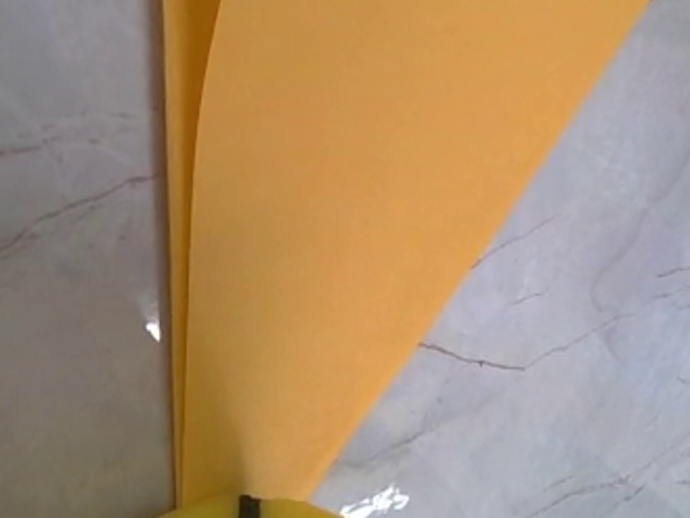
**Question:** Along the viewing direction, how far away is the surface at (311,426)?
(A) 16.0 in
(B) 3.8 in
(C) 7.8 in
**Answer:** (B)

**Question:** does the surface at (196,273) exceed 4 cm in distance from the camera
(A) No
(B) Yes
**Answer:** (B)

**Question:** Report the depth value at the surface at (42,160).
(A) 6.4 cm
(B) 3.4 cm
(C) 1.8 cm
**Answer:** (A)

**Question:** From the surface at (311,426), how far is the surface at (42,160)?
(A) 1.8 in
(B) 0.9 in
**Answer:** (A)

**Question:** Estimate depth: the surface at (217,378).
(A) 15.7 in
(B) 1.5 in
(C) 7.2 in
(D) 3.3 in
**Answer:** (D)

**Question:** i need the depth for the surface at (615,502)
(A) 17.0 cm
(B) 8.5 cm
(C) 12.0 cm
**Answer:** (A)

